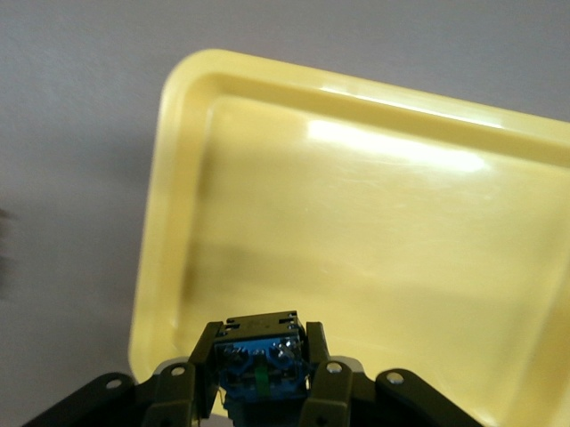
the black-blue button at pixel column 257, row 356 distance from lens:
13 centimetres
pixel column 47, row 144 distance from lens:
27 centimetres
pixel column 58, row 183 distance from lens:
27 centimetres
